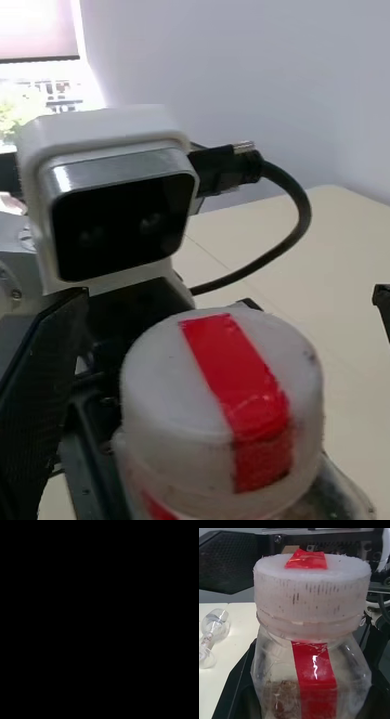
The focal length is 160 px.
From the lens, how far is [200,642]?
38.1 cm

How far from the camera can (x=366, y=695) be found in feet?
0.211

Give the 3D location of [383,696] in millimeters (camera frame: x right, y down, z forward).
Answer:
(35, 29, 62)

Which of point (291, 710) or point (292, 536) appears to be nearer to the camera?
point (291, 710)

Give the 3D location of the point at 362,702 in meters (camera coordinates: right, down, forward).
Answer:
(0.028, 0.032, 0.064)

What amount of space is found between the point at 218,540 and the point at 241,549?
14 mm

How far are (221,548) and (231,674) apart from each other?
5.7cm

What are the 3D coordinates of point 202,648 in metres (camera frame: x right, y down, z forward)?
(-0.209, 0.057, 0.344)

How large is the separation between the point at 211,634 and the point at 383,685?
1.372 ft

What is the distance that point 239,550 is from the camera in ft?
0.260

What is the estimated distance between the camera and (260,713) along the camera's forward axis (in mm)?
62

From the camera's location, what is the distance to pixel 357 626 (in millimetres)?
67

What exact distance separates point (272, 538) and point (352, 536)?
4.8cm

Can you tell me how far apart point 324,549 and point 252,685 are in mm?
89

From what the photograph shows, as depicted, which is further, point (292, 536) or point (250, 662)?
point (292, 536)

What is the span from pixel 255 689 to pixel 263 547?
8.0cm

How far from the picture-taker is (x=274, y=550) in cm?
10.1

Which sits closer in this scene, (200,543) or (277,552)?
(200,543)

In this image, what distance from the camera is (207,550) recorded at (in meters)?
0.067

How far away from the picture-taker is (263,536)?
9.3 cm

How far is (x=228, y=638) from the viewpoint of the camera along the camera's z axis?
42.0 centimetres
